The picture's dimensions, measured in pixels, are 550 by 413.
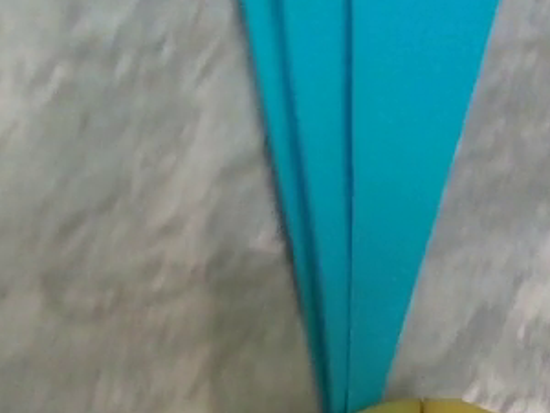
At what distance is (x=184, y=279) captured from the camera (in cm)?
7.6

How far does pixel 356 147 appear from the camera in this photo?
3.19 inches

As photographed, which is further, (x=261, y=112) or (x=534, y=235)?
(x=534, y=235)

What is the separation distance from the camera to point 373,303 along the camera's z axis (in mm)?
86

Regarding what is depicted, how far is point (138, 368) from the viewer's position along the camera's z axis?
0.251 ft

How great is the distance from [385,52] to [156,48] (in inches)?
1.02

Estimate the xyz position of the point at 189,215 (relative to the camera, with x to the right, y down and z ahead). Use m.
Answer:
(-0.008, 0.001, 0.075)

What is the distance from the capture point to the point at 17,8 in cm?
6.5

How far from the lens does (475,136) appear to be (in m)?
0.088

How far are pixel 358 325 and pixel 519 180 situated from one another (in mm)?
30

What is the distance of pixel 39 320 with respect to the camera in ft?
0.234

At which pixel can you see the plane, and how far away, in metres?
(396, 0), 0.080 metres

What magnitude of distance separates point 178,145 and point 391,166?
0.025 meters

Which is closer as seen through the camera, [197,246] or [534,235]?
[197,246]

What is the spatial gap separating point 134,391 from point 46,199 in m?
0.022

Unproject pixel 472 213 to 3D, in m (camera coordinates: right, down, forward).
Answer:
(0.025, 0.001, 0.091)

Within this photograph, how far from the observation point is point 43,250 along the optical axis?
2.75 inches
